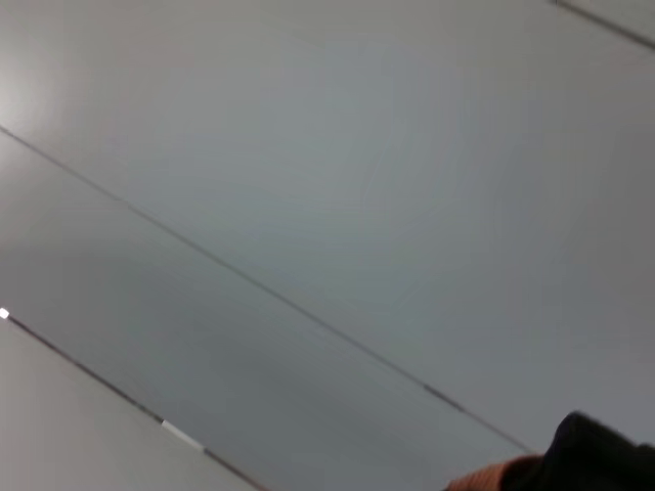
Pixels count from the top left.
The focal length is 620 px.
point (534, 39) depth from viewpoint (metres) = 0.430
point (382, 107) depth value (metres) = 0.511
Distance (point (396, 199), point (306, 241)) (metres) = 0.124
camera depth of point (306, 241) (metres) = 0.638
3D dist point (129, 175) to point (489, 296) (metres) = 0.419
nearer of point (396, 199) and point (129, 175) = point (396, 199)
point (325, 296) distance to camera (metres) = 0.671
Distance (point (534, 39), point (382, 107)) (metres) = 0.131
